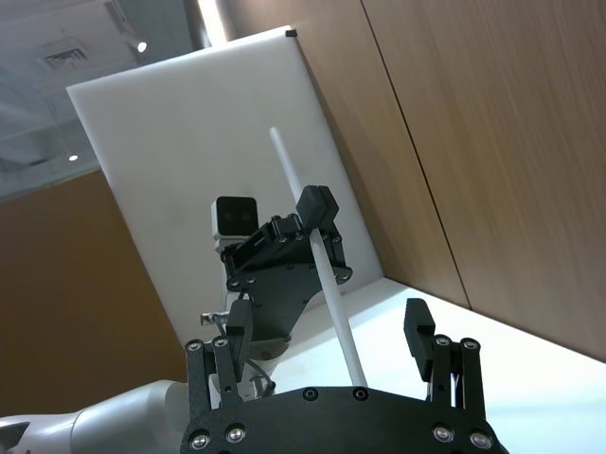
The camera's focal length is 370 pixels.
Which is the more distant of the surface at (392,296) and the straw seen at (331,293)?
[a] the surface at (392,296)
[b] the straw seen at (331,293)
a
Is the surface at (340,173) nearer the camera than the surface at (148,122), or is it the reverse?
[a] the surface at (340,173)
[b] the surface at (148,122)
b
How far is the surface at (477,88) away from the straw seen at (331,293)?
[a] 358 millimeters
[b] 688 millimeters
a
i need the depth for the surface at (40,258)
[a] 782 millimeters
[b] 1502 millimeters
a
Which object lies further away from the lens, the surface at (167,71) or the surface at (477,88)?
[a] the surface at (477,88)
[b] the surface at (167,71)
b
